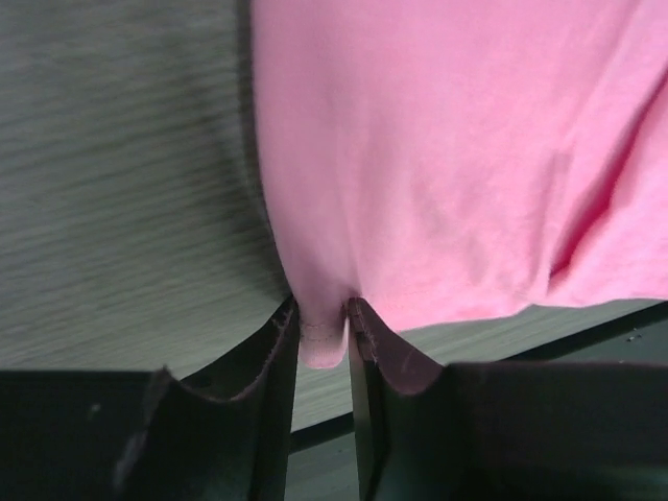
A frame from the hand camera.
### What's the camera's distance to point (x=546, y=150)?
~13.6cm

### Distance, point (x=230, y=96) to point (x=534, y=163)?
~10.1cm

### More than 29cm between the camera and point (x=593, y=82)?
nope

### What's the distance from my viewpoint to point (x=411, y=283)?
~15.7cm

